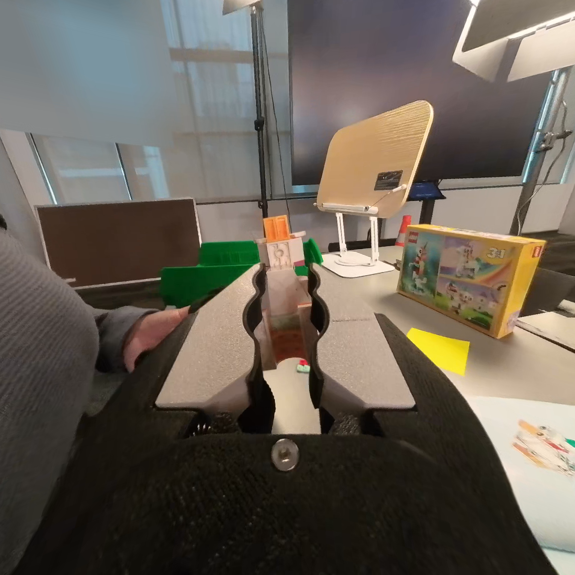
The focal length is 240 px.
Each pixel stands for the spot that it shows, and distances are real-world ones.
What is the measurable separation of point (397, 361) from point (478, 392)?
0.280 meters

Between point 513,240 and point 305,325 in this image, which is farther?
point 513,240

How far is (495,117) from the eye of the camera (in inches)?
60.57

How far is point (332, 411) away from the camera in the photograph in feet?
0.248

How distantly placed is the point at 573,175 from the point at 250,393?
5790 millimetres

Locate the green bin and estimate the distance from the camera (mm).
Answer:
(199, 273), 412 mm

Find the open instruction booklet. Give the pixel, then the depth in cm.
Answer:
(529, 451), 20.2 cm

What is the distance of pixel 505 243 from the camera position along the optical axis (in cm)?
32.4

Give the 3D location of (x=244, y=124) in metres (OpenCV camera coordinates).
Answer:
(-0.464, -1.764, 2.605)

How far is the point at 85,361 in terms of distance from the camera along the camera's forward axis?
0.231 meters

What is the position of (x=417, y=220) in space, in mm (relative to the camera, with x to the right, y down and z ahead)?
(1607, -827, 2979)

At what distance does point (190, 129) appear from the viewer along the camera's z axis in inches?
99.84

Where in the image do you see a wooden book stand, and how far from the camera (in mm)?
(373,162), 590 mm

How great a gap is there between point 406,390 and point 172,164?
3.165m

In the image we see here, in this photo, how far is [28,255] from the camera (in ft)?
0.707

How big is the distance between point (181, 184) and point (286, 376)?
9.711 feet

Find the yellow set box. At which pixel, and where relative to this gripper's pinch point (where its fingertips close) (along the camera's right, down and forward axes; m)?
[466,280], offset (0.282, 0.002, 0.226)

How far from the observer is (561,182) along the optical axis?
142.02 inches

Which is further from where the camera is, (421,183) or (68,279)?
(68,279)

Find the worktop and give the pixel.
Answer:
(367, 298)

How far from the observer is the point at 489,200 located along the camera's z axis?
343.8cm

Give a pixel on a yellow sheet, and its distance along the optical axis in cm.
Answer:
[439,351], 33.7 cm

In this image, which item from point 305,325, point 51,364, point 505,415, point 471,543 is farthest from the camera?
point 505,415
